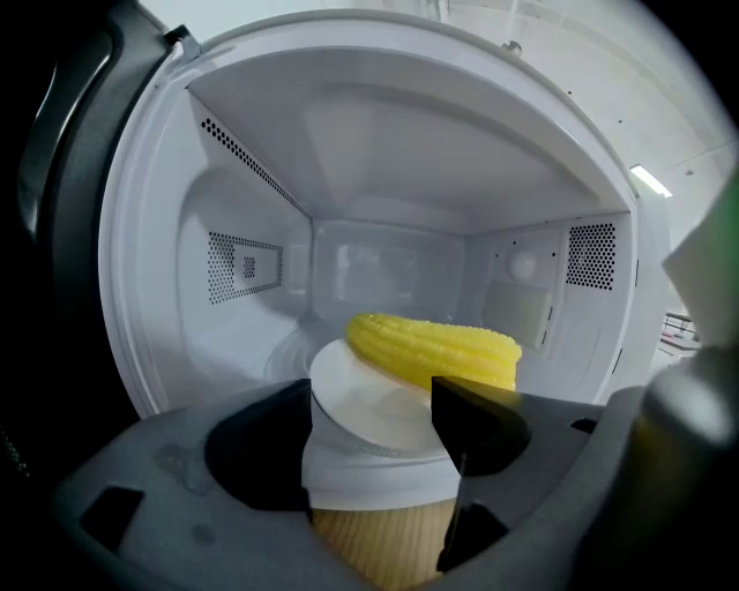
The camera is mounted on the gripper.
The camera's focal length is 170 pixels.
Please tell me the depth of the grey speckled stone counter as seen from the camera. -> not in the image
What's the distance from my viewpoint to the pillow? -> not found
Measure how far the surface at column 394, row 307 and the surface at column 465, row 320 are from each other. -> 13.5 centimetres
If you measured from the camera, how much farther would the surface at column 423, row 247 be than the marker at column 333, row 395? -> not in frame
